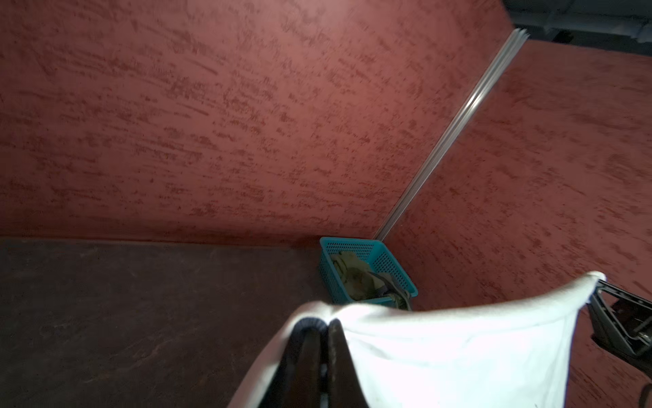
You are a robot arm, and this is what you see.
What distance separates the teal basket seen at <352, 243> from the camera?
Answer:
92.4 cm
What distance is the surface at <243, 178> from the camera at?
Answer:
65.5 cm
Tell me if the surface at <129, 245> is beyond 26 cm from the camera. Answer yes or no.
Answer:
yes
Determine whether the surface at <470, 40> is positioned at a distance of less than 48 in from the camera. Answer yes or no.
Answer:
yes
